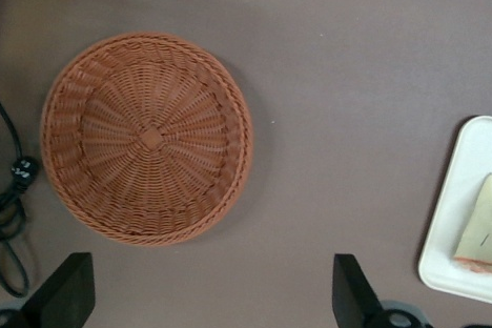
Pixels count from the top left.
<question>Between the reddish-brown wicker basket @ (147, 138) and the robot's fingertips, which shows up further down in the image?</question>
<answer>the robot's fingertips</answer>
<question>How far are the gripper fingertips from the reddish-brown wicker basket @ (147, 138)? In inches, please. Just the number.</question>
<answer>17.6</answer>
